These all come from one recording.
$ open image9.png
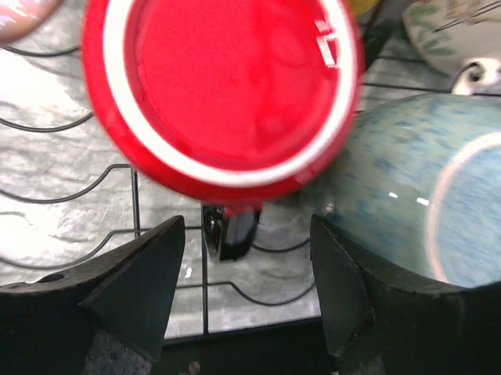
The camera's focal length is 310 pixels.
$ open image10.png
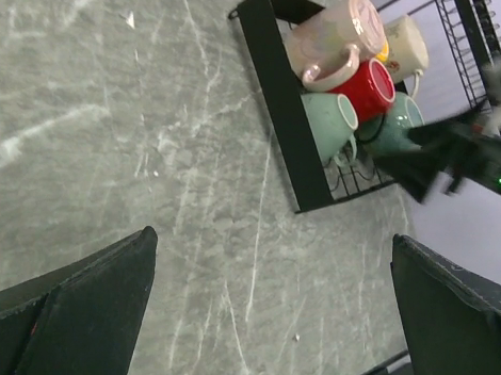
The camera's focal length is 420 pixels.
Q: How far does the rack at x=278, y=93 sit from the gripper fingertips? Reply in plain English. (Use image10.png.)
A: The distance from the fingertips to the rack at x=278, y=93 is 38.0 cm.
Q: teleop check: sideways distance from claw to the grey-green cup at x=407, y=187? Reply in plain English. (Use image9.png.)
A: For the fingers to line up with the grey-green cup at x=407, y=187, the hand should shift 6.2 cm right.
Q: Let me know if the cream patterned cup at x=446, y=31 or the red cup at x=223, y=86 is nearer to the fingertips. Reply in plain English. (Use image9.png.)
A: Between the cream patterned cup at x=446, y=31 and the red cup at x=223, y=86, the closer to the fingers is the red cup.
